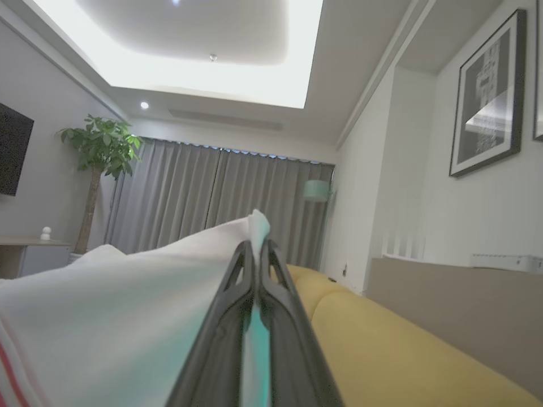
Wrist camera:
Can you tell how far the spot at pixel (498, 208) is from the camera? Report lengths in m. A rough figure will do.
approximately 1.1 m
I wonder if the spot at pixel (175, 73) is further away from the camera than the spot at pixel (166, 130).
no
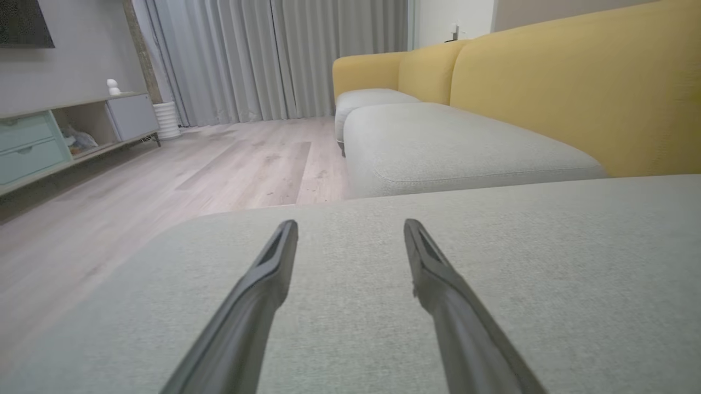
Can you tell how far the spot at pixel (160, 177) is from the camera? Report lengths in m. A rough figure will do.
approximately 1.7 m
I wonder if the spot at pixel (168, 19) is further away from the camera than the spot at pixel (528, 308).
yes
